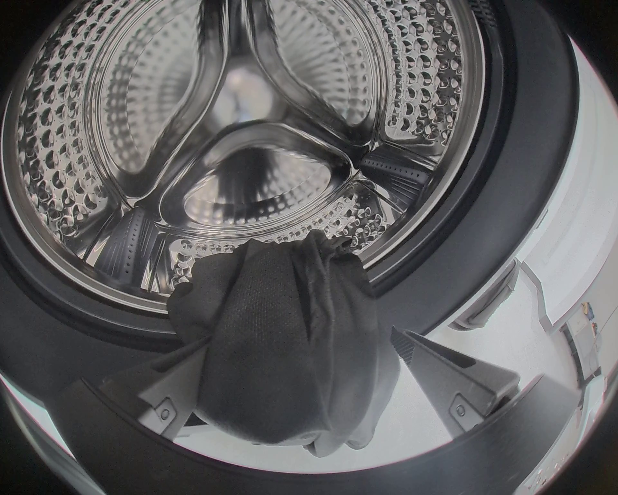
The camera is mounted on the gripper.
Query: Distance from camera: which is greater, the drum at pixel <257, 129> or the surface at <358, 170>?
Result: the surface at <358, 170>
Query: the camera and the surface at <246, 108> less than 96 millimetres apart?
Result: no
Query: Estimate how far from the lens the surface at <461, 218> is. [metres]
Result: about 0.102 metres
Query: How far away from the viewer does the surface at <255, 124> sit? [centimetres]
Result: about 20.3 centimetres
